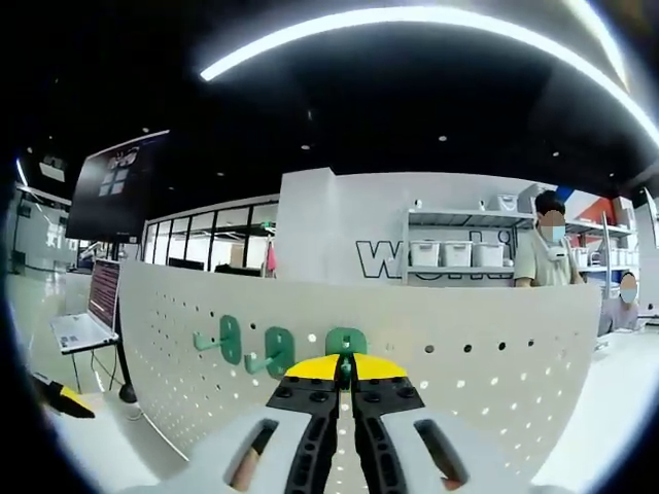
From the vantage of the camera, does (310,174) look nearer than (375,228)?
No

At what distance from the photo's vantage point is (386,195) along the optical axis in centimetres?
263.3

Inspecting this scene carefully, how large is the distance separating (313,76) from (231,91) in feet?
2.902

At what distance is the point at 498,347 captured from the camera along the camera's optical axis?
0.344 feet

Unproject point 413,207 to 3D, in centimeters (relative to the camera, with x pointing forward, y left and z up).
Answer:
(204.2, -71.9, 44.5)

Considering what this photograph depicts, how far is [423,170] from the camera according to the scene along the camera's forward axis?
2.593 meters

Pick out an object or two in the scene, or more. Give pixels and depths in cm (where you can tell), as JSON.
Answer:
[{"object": "pegboard", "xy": [484, 360], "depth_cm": 10.6}, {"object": "laptop", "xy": [77, 329]}]

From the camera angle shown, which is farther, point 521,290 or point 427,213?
point 427,213

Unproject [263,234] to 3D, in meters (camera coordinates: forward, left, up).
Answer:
(3.707, 1.380, 0.326)

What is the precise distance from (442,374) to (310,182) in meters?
2.927

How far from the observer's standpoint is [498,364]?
0.102 m

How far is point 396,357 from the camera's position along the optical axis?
12.3 centimetres

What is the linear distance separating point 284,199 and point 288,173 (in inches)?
16.47

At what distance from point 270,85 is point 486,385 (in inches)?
96.11

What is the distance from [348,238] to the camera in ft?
8.786

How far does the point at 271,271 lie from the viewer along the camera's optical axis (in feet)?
8.941

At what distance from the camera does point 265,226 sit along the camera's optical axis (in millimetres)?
3610
